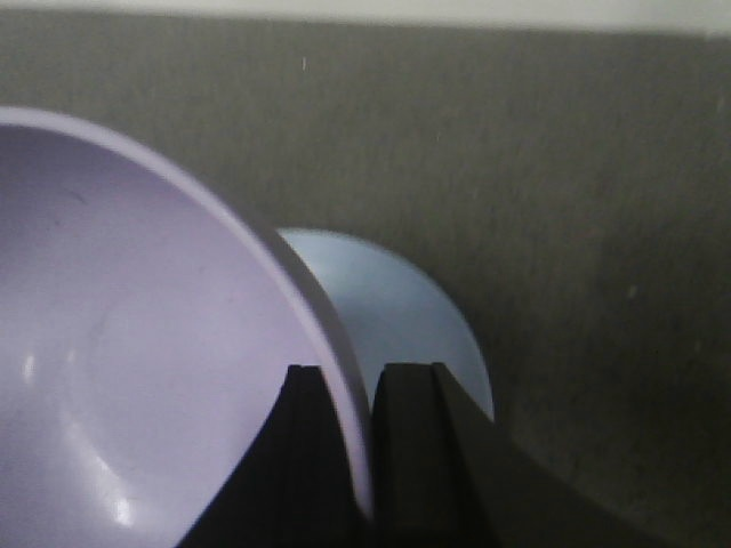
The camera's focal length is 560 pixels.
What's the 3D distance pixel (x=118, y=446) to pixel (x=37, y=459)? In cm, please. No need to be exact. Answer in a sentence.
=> Measured point to point, pixel (x=118, y=446) and pixel (x=37, y=459) are 2 cm apart.
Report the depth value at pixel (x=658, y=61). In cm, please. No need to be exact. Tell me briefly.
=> Along the camera's viewing axis, pixel (x=658, y=61) is 47 cm out.
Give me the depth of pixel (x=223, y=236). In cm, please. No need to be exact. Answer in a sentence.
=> The distance from the camera to pixel (x=223, y=236) comes out to 13 cm.
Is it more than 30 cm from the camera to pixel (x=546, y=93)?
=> yes
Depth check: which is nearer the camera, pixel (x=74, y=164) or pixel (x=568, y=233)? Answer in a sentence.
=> In this photo, of pixel (x=74, y=164) and pixel (x=568, y=233), the one closer to the camera is pixel (x=74, y=164).
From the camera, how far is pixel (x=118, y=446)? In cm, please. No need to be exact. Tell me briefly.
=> The camera sees pixel (x=118, y=446) at a depth of 16 cm.
